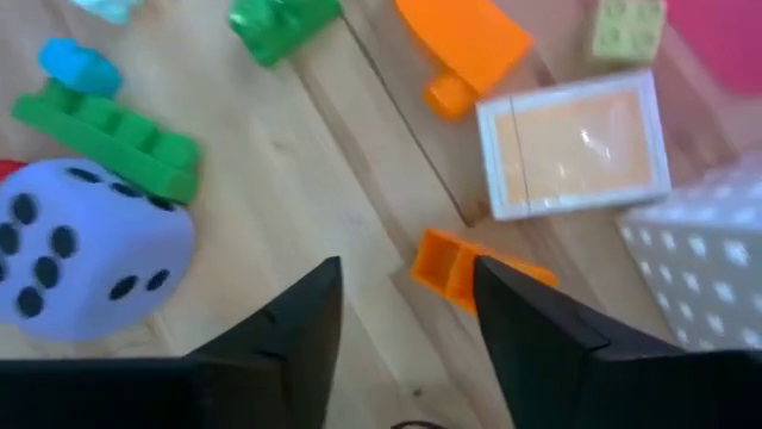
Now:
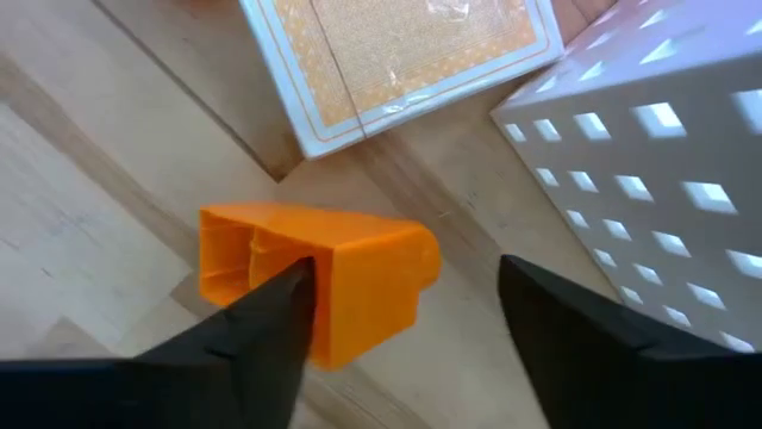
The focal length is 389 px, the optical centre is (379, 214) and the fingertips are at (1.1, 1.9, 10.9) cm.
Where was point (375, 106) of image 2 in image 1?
[540, 199]
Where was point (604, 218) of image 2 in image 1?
[678, 302]
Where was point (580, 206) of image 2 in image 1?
[666, 292]
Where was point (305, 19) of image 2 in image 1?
[511, 140]
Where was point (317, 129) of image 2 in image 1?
[503, 204]
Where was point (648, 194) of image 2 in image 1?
[698, 289]
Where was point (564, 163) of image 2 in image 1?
[656, 261]
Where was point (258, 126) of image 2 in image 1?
[465, 193]
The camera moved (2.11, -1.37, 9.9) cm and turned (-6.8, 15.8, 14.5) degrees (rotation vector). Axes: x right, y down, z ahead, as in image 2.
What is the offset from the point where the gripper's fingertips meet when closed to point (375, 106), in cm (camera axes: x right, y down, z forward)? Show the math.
Same point in image 1: (540, 199)
Lens distortion: small
Without the rotation = (540, 199) rotated by (6.8, -15.8, -14.5) degrees = (413, 130)
Parallax in x = 413 - 375 = 38 px
Pixels from centre = 413 - 379 = 34 px
Depth = (focal length · move right - pixels from centre · move ahead) / parallax = (389 · 2.11 - 34 · 9.9) / 38 = (820.79 - 336.6) / 38 = 484.19 / 38 = 12.7 cm
Right of the camera = (x - centre x) · depth / focal length = (375 - 379) · 12.7 / 389 = -0.1 cm
Down from the camera = (y - centre y) · depth / focal length = (106 - 214) · 12.7 / 389 = -3.5 cm
Offset = (right, down, depth) - fingertips = (-0.1, -3.5, 12.7) - (1.1, 1.9, 10.9) = (-1.2, -5.4, 1.8) cm
Between the fingers? no
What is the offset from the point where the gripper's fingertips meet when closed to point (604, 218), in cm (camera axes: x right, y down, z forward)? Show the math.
Same point in image 1: (678, 302)
Lens distortion: small
Without the rotation = (678, 302) rotated by (6.8, -15.8, -14.5) degrees = (538, 192)
Parallax in x = 538 - 604 = -66 px
Pixels from centre = 538 - 379 = 159 px
Depth = (focal length · move right - pixels from centre · move ahead) / parallax = (389 · 2.11 - 159 · 9.9) / (-66) = (820.79 - 1574.1) / (-66) = -753.31 / (-66) = 11.4 cm
Right of the camera = (x - centre x) · depth / focal length = (604 - 379) · 11.4 / 389 = 6.6 cm
Down from the camera = (y - centre y) · depth / focal length = (218 - 214) · 11.4 / 389 = 0.1 cm
Offset = (right, down, depth) - fingertips = (6.6, 0.1, 11.4) - (1.1, 1.9, 10.9) = (5.5, -1.8, 0.5) cm
Between the fingers? no
